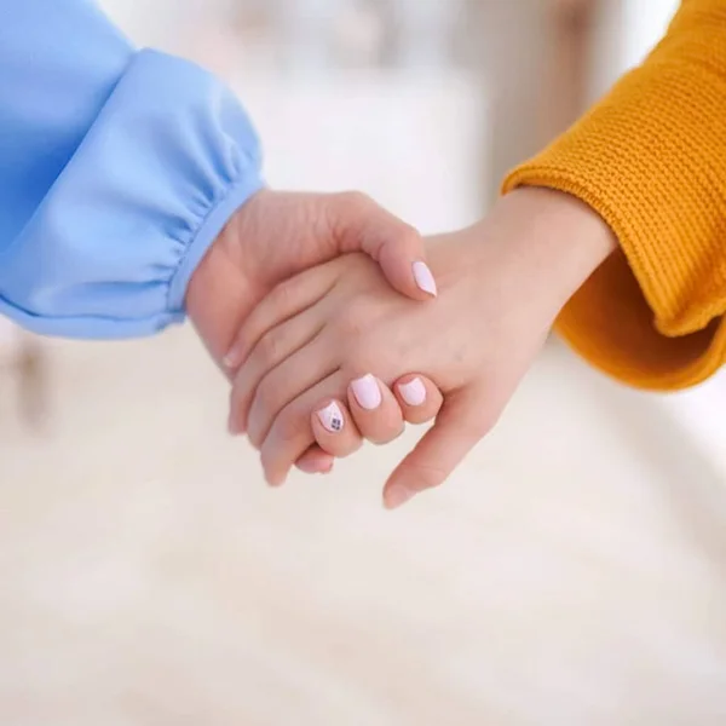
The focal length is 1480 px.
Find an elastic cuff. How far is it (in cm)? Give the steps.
Location: (208, 237)
Opposite edges: (167, 307), (249, 174)
Span in pixels = √((249 - 167)² + (307 - 174)²) = 156 px
Physical span ≈ 7.0 cm
Depth = focal length · physical span / span in pixels = 1480 · 7.0 / 156 = 66.4 cm
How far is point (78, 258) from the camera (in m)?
0.621
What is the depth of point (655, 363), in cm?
67.2
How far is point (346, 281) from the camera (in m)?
0.646
